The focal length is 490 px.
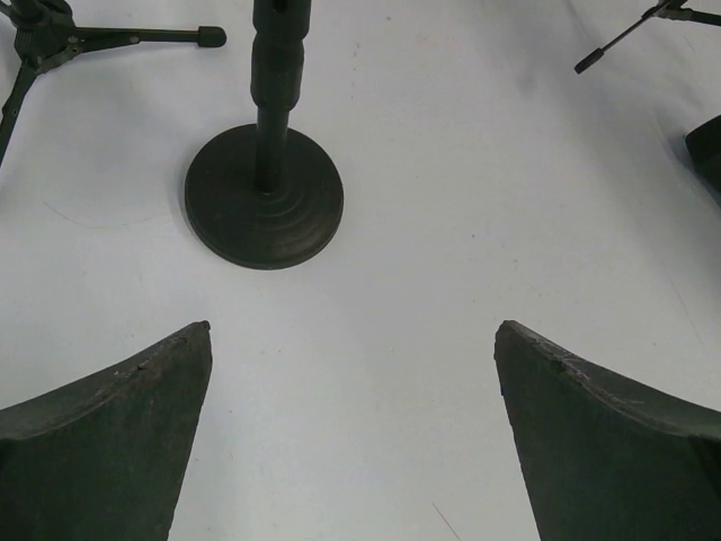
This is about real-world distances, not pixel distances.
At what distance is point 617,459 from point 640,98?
1.632 ft

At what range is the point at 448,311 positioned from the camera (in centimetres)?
35.0

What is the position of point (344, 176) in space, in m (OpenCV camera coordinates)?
(-0.012, -0.071, 0.369)

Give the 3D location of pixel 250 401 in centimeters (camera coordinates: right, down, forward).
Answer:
(-6.8, 8.1, 29.9)

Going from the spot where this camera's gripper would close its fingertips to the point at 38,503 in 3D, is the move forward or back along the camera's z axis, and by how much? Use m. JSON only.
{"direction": "back", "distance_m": 0.081}

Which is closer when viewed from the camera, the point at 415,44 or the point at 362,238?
the point at 362,238

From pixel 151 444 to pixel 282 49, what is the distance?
0.17m

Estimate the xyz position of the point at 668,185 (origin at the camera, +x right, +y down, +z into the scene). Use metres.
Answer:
(0.281, -0.078, 0.440)

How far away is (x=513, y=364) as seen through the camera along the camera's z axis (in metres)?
0.13

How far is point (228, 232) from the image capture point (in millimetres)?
320

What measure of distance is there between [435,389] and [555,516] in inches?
8.85

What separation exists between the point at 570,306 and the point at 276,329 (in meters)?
0.22

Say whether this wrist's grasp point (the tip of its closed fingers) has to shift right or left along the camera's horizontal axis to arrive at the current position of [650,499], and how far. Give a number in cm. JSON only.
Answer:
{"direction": "right", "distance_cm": 4.5}

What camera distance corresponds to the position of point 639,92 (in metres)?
0.47

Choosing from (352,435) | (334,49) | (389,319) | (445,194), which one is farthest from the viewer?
(334,49)

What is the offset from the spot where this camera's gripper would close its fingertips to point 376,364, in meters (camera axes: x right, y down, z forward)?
(0.013, 0.044, 0.175)

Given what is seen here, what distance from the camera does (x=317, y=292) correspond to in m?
0.33

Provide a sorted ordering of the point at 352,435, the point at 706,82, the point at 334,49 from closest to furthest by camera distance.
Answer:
the point at 352,435 → the point at 334,49 → the point at 706,82

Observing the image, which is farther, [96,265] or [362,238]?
[362,238]

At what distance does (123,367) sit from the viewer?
0.341 feet

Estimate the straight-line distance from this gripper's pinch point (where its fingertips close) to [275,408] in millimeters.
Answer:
173

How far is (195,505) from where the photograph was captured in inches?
10.78

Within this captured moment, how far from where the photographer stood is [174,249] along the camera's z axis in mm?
321

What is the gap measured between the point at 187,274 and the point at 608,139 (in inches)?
15.13

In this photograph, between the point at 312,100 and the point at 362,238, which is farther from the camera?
the point at 312,100

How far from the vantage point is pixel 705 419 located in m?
0.07

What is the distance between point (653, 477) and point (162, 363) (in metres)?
0.10
